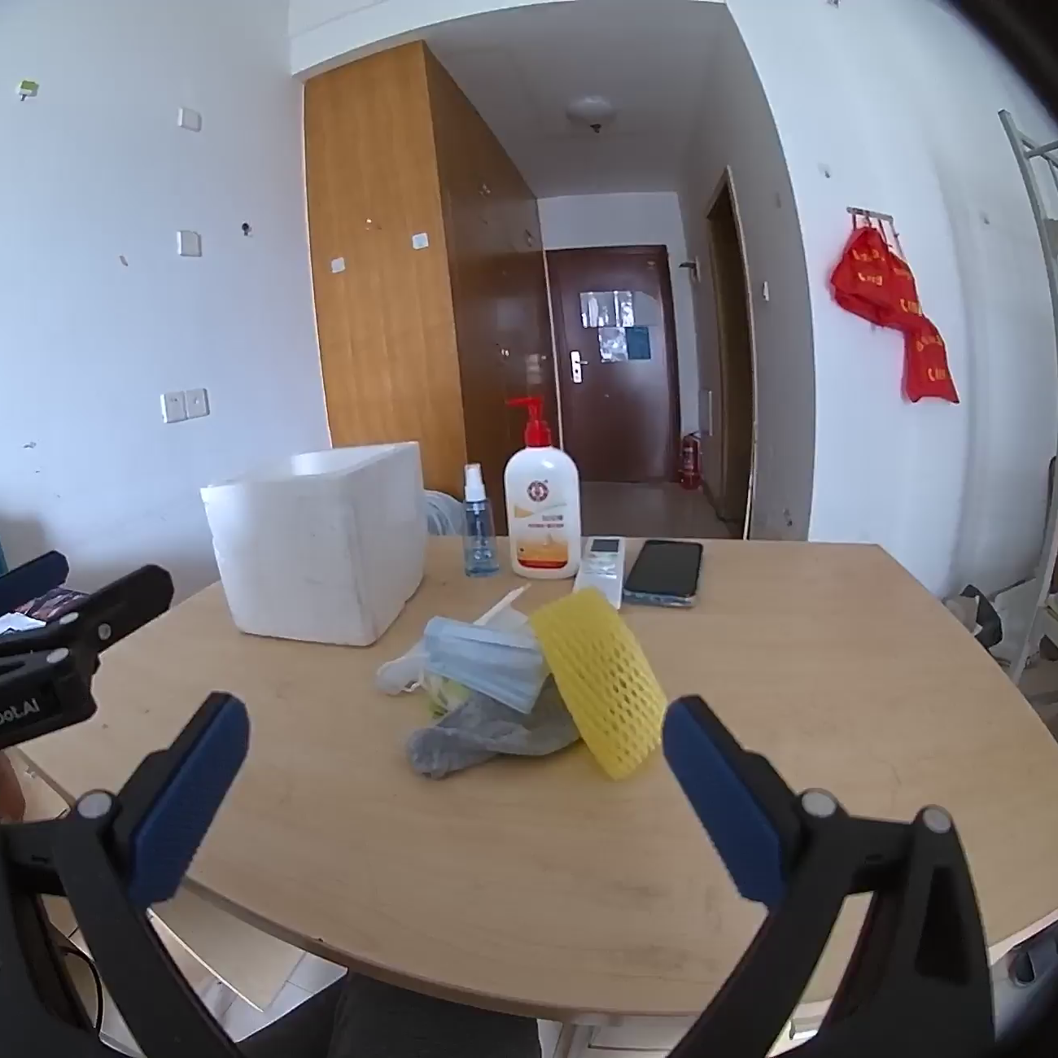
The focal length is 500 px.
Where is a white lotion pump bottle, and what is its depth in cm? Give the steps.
Location: (541, 479)
Endpoints: (538, 397), (546, 579)
Size in the image = √((546 − 538)² + (579 − 397)²) = 182 px
True size ≈ 19.9 cm
Distance = focal length × true size / size in the image = 500 × 19.9 / 182 = 54.7 cm
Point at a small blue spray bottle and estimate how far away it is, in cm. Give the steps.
Location: (478, 523)
Endpoints: (473, 464), (482, 575)
Size in the image = √((482 − 473)² + (575 − 464)²) = 111 px
True size ≈ 12.9 cm
Distance = focal length × true size / size in the image = 500 × 12.9 / 111 = 58.1 cm
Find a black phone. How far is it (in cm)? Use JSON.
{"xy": [667, 567], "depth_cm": 51.7}
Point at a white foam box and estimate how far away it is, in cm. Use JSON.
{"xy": [320, 538], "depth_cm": 42.0}
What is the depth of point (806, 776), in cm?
22.6
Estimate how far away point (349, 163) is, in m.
1.541
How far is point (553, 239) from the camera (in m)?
3.561
